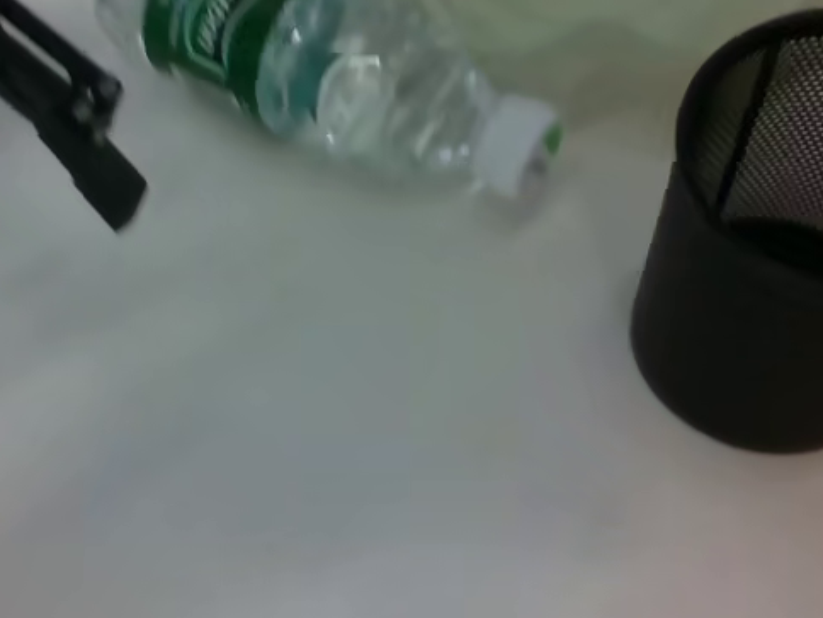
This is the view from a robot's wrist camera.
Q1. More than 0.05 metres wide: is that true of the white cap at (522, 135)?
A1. No

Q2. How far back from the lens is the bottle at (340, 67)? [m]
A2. 0.348 metres

